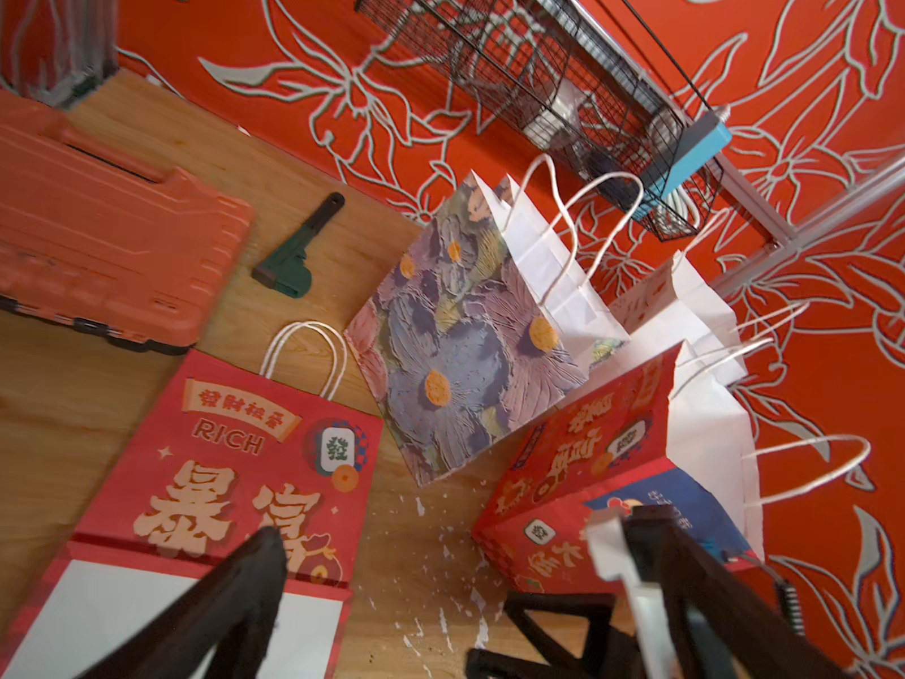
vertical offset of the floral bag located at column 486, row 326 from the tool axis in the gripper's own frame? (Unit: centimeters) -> In the tool frame, the vertical correction needed to align with the floral bag located at column 486, row 326 is 6.7 cm down.
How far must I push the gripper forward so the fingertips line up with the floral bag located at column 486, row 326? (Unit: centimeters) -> To be level with the floral bag located at column 486, row 326, the gripper must still advance 24.7 cm.
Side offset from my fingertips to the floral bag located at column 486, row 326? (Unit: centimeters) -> The left/right gap between the gripper fingers and the floral bag located at column 486, row 326 measures 1.7 cm right.
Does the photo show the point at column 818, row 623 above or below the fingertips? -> The point at column 818, row 623 appears below the fingertips in the photo.
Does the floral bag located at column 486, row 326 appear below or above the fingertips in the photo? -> The floral bag located at column 486, row 326 appears above the fingertips in the photo.
